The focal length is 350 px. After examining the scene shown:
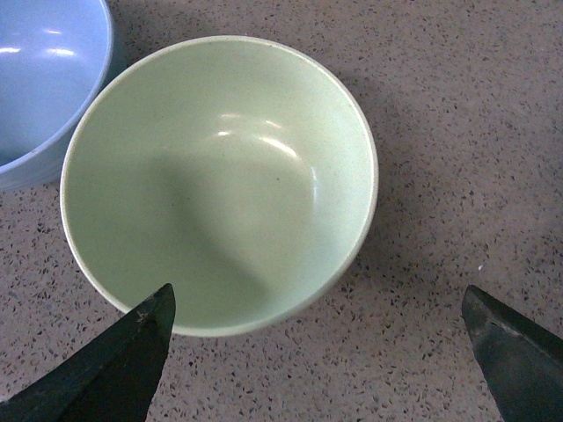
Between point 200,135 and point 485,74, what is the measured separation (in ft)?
0.587

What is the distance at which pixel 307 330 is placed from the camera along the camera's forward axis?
181mm

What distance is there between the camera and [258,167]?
0.202 metres

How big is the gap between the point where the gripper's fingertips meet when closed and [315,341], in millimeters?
90

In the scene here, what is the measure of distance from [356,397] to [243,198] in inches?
4.71

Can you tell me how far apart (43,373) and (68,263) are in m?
0.058

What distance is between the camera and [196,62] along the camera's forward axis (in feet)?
0.554

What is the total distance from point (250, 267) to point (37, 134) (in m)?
0.159

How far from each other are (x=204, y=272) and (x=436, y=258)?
0.411 feet

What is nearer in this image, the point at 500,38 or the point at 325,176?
the point at 325,176

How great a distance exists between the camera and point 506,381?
0.271 ft

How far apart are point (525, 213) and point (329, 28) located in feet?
0.540

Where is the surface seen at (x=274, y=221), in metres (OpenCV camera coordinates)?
(-0.004, 0.003, 0.195)

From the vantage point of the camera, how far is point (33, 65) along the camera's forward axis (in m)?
0.226

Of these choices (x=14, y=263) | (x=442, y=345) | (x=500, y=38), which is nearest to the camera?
(x=442, y=345)

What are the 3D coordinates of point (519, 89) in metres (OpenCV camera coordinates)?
(0.145, -0.077, 0.212)

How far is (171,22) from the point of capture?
236 millimetres

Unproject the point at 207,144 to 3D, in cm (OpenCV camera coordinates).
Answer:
(-4.3, -4.1, 20.2)

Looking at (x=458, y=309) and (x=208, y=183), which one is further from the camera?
(x=208, y=183)

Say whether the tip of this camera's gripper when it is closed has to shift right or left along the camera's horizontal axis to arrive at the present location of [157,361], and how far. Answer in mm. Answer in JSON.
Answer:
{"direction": "left", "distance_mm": 40}

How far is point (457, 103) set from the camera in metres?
0.211

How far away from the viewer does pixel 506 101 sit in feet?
0.690

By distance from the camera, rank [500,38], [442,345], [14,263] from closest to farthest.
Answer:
1. [442,345]
2. [14,263]
3. [500,38]

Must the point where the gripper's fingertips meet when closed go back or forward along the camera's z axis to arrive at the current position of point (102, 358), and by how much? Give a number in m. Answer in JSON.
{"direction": "back", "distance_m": 0.032}

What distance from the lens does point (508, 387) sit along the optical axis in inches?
3.25

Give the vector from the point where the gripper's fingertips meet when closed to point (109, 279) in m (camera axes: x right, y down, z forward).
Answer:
(-0.077, 0.003, 0.039)

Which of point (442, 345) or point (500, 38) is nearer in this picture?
point (442, 345)
